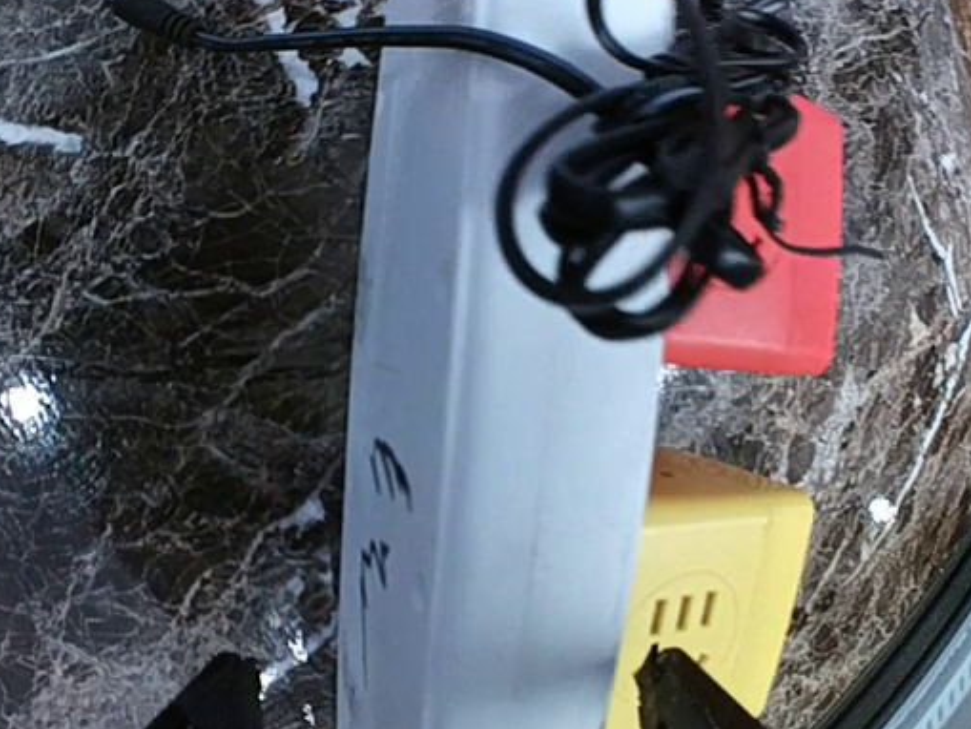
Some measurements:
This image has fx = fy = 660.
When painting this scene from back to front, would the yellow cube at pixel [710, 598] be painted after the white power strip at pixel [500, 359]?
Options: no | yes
no
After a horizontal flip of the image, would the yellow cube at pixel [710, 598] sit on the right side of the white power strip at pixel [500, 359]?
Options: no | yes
no
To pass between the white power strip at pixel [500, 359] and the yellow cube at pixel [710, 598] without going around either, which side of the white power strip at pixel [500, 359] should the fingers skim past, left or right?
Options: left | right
right
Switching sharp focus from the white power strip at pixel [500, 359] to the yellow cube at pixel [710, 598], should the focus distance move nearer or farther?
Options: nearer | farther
farther
